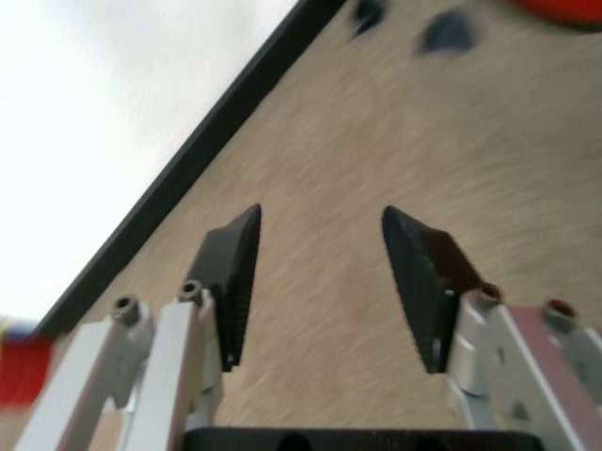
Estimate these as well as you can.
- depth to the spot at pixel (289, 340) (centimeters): 35.9
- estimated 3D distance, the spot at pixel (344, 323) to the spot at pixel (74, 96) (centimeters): 36.0
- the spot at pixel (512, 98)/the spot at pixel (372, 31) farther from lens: spot at pixel (372, 31)
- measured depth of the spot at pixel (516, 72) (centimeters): 30.4
